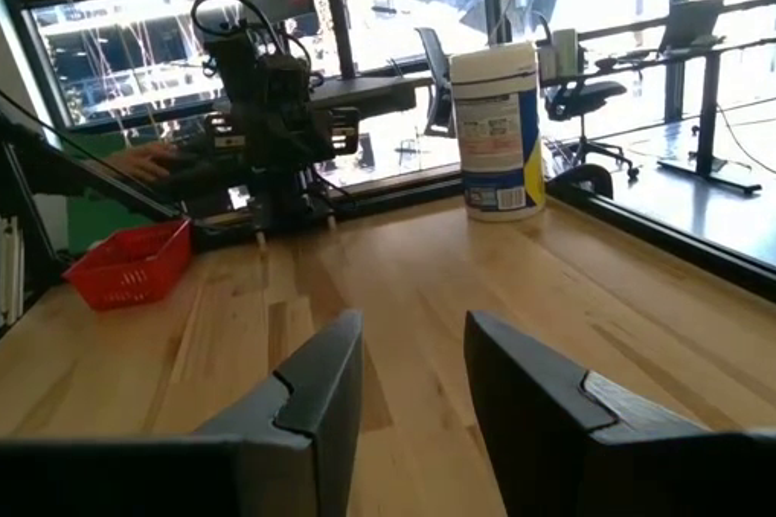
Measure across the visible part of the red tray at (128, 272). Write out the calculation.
Actual size ≈ 15.1 cm
Edge pixels: (66, 278), (189, 256)
Size in the image = √((189 − 66)² + (278 − 256)²) = 125 px
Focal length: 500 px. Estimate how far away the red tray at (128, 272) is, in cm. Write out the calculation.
Distance = focal length × actual size ÷ size in the image = 500 × 15.1 ÷ 125 = 60.4 cm
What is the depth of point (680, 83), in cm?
343.6
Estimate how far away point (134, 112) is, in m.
3.215
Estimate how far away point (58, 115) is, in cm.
310.7
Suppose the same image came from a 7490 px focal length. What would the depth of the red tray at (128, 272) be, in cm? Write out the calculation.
Distance = focal length × actual size ÷ size in the image = 7490 × 15.1 ÷ 125 = 904.8 cm
